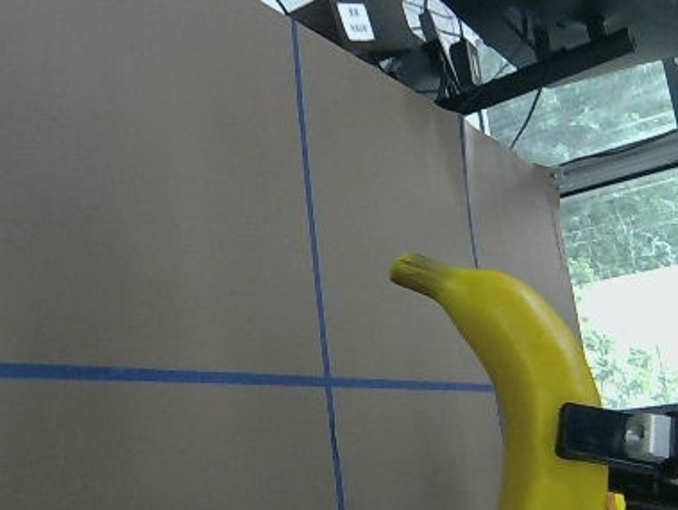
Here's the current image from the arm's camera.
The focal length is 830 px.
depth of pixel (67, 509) Somewhere near 52.1 cm.
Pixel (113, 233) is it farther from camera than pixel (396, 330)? no
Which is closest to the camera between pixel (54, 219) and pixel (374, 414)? Closer: pixel (54, 219)
